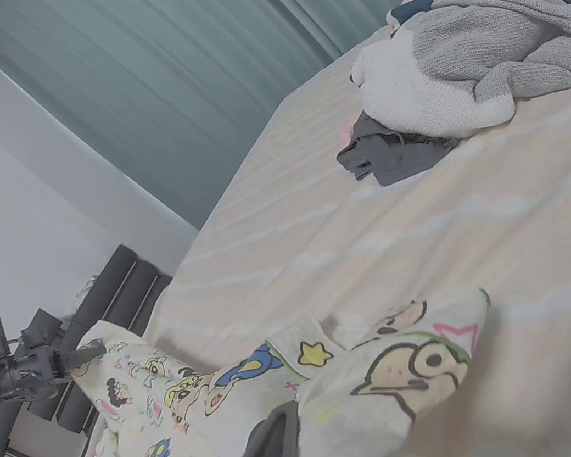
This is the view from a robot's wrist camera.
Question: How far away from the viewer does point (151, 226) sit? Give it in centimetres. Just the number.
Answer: 202.0

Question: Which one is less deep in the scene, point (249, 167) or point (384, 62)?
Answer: point (384, 62)

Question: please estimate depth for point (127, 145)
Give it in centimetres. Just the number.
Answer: 178.5

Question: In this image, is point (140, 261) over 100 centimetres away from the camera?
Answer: yes

